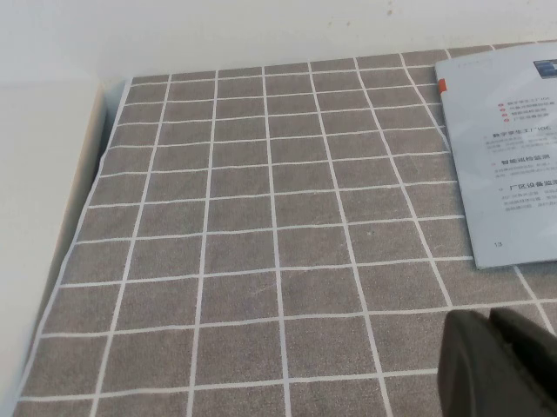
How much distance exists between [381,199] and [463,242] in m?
0.070

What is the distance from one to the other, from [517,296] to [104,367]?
9.72 inches

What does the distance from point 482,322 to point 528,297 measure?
0.817 feet

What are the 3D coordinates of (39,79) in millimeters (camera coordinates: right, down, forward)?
(-259, -151, 584)

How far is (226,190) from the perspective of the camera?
42.0cm

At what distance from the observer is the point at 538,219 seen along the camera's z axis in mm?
358

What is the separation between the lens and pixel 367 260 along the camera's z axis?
352 millimetres

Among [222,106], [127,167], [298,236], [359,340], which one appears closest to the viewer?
[359,340]

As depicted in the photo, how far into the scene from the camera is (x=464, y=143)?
1.490 ft

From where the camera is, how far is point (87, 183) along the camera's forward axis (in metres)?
0.458

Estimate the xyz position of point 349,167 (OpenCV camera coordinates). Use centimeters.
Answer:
(6.2, -4.1, 43.7)

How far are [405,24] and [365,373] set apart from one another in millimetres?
428

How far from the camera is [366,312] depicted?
1.043ft

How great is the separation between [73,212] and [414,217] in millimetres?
262

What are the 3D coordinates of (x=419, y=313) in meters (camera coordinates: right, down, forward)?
(0.086, 0.059, 0.316)

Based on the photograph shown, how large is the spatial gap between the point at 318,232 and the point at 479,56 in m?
0.304

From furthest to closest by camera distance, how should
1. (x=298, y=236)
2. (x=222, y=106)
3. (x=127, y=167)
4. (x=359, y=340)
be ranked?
(x=222, y=106) → (x=127, y=167) → (x=298, y=236) → (x=359, y=340)

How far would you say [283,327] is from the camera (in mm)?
312

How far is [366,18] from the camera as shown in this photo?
573 millimetres

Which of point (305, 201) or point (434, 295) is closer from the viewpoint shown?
point (434, 295)

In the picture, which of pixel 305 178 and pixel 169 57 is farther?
pixel 169 57

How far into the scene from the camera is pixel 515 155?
1.374ft
